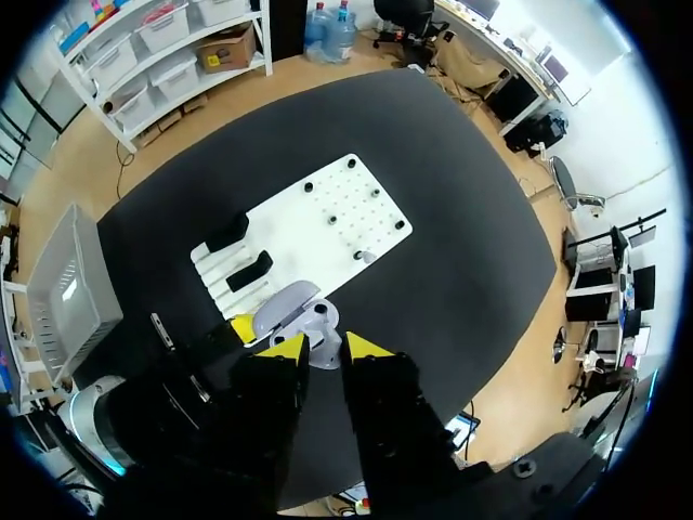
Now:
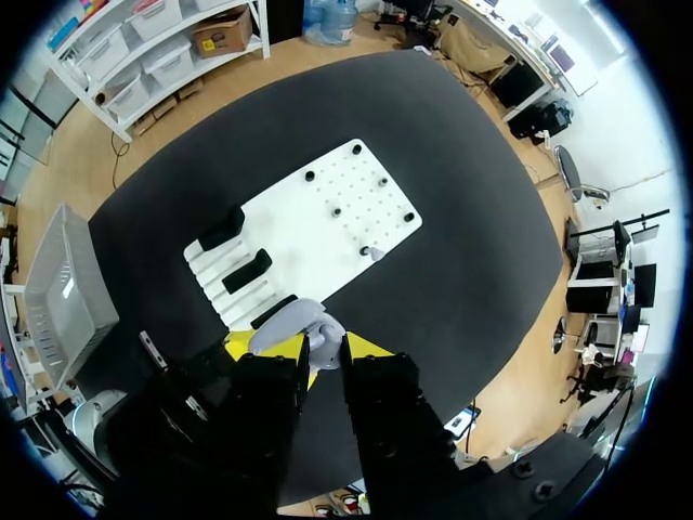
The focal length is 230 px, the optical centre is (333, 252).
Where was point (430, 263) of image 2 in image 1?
[421, 268]
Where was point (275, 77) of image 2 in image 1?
[277, 94]
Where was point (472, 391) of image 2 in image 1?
[469, 392]
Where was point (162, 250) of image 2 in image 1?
[170, 252]
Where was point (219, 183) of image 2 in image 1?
[225, 192]
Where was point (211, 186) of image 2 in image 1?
[218, 195]
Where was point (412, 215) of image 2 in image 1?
[402, 223]
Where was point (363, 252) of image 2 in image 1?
[356, 257]
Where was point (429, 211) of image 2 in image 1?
[419, 220]
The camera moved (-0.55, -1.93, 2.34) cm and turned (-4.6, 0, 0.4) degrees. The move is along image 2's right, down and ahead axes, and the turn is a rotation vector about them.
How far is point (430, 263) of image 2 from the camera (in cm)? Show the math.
Same point in image 1: (421, 268)
Lens distortion: too large to triangulate
Depth by eye ≈ 30.9 cm
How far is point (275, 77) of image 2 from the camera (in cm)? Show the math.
Same point in image 1: (277, 94)
Lens distortion: too large to triangulate
Depth by eye ≈ 114.0 cm
